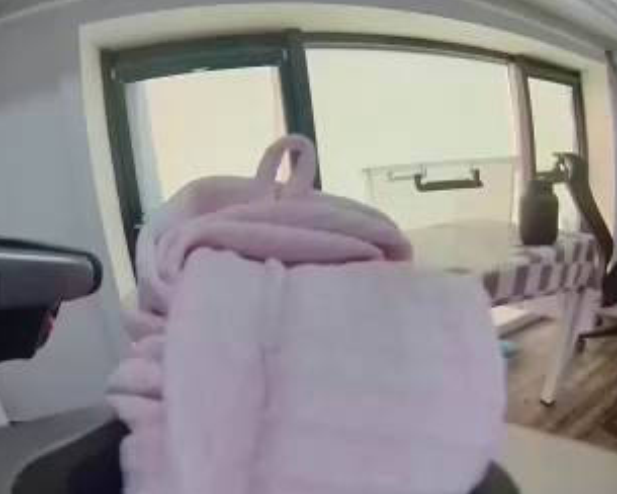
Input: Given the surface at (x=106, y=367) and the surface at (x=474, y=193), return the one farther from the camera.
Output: surface at (x=106, y=367)
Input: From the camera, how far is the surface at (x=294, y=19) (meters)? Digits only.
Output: 1.2
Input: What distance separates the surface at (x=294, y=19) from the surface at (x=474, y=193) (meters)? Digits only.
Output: 1.1
